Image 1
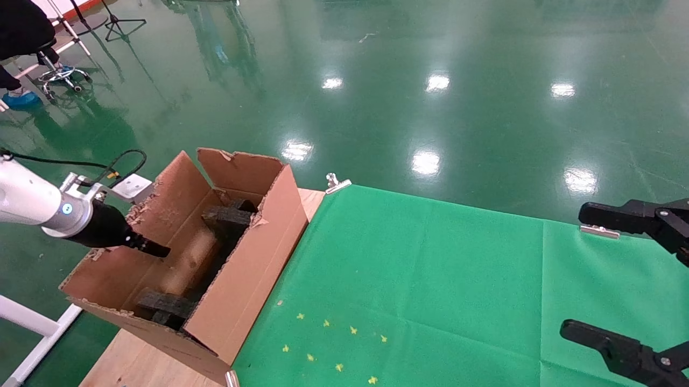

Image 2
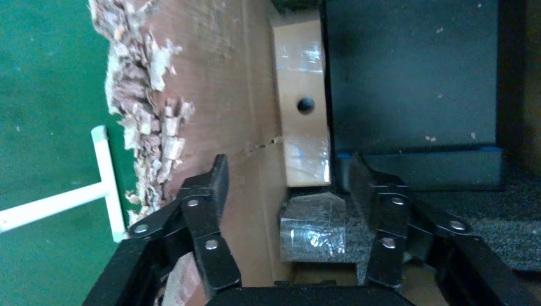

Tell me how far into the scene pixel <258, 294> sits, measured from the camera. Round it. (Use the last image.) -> Around 7 cm.
